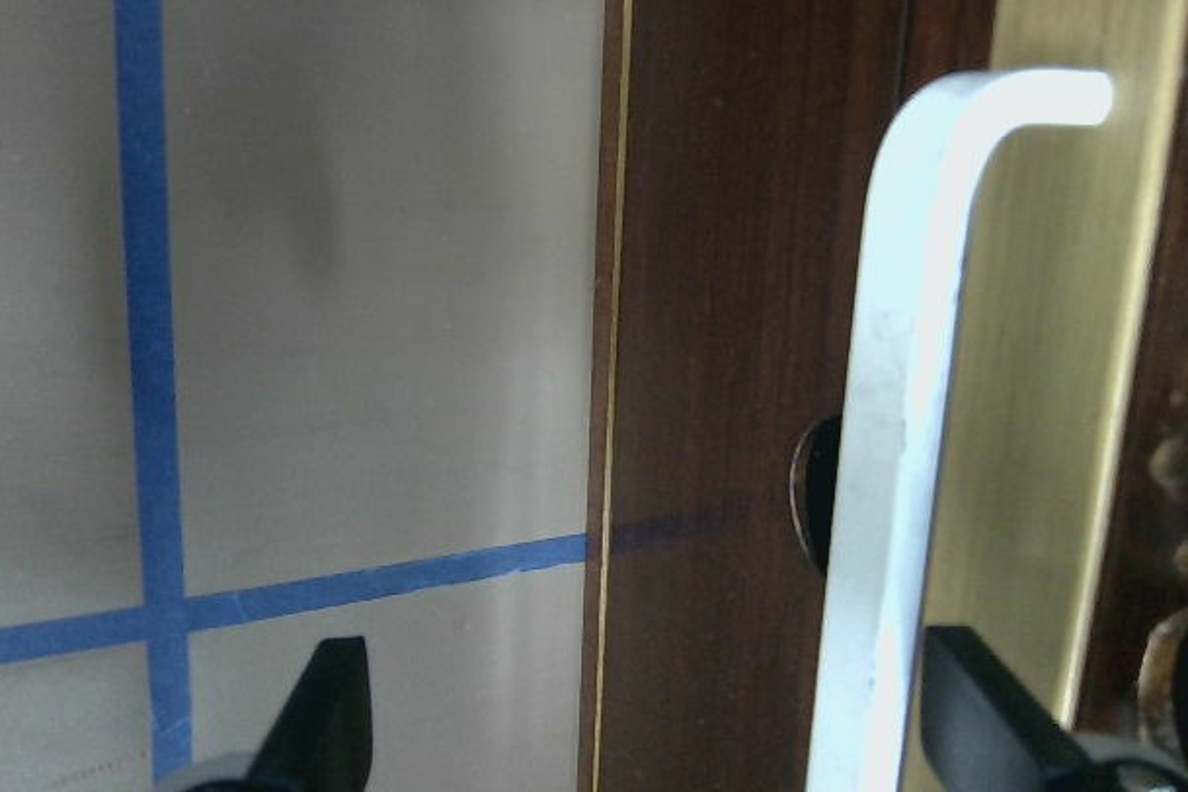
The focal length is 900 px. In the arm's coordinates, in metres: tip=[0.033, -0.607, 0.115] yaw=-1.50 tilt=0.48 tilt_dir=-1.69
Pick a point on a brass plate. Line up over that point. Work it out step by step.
Brass plate: pixel (1052, 344)
Where the gripper would land: (427, 452)
Error right in the picture ≈ 0.049 m
Error up in the picture ≈ 0.058 m
Picture right, in the arm's axes = (cos(yaw), sin(yaw)) = (cos(-1.50), sin(-1.50)) = (0.071, -0.997)
Picture up, in the arm's axes = (-sin(yaw), cos(yaw)) = (0.997, 0.071)
Move = error right · picture right + error up · picture up = 0.049 · (0.071, -0.997) + 0.058 · (0.997, 0.071) = (0.061, -0.045) m
Target = tip + move = (0.033, -0.607) + (0.061, -0.045) = (0.094, -0.652) m
Distance to move = √(0.061² + (-0.045)²) = 0.076 m
Already lined up (within 0.02 m)? 0.076 ≥ 0.02, so no
